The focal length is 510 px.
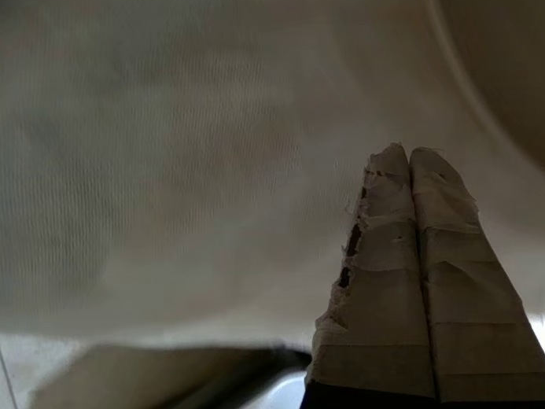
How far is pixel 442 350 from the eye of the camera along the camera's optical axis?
0.077 m

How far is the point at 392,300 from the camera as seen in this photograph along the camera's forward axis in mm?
88

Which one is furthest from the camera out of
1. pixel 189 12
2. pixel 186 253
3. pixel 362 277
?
pixel 186 253

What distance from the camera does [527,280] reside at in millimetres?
195

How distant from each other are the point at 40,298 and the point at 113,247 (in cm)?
2.6

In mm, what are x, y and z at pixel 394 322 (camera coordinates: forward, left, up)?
(84, -21, -20)

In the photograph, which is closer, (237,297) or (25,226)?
(25,226)

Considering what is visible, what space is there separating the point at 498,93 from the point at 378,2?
2.04 inches

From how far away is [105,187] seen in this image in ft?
0.482

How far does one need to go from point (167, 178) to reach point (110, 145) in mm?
17

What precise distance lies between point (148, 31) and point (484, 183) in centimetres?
11.2

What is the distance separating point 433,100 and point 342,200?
43 mm

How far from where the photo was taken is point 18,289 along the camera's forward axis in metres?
0.158

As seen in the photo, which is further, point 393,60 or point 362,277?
point 393,60

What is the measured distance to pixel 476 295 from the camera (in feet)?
0.273

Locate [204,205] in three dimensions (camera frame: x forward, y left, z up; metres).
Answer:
(0.158, 0.019, 0.000)

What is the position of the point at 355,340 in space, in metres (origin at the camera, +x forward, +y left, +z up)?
(0.082, -0.014, -0.022)

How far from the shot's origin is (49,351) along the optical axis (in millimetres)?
615

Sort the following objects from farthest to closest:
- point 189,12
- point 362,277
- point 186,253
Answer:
point 186,253, point 189,12, point 362,277

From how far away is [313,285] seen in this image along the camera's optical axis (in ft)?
0.632

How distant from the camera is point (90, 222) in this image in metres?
0.151

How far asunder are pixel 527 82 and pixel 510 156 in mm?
28

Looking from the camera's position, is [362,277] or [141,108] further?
[141,108]
